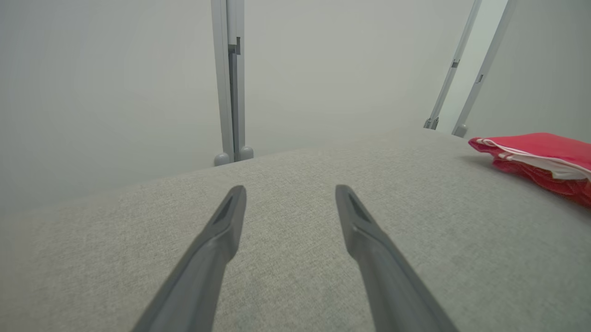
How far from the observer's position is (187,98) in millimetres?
486

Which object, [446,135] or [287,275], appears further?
[446,135]

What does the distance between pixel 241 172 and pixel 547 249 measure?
1.061ft

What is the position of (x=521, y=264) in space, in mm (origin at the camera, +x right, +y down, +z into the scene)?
(186, 75, 179)

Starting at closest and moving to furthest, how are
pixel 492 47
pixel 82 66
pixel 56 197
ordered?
1. pixel 82 66
2. pixel 56 197
3. pixel 492 47

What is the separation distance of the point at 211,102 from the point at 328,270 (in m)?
0.486

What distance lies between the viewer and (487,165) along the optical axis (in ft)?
1.164

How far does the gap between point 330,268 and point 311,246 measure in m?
0.023

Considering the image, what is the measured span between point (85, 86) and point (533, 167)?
720mm

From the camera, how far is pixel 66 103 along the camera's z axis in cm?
37.2

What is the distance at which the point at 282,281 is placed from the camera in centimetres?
14.8

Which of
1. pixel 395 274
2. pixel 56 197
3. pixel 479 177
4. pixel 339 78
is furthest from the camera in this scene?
pixel 339 78

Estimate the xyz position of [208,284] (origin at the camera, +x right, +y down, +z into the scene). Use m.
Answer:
(-0.026, 0.032, 0.065)

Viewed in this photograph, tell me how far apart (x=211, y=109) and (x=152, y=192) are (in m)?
0.345

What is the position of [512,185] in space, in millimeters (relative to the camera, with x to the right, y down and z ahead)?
(297, 15, 304)

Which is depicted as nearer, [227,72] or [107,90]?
[107,90]

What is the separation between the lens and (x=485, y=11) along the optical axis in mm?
909

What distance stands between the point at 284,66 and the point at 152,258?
1.831 ft

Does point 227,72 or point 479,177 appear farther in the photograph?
point 227,72

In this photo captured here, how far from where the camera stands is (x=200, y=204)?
0.700ft

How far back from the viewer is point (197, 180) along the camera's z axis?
0.262 m

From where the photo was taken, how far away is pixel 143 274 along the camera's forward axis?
0.474 feet

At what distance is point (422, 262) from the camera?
171 millimetres
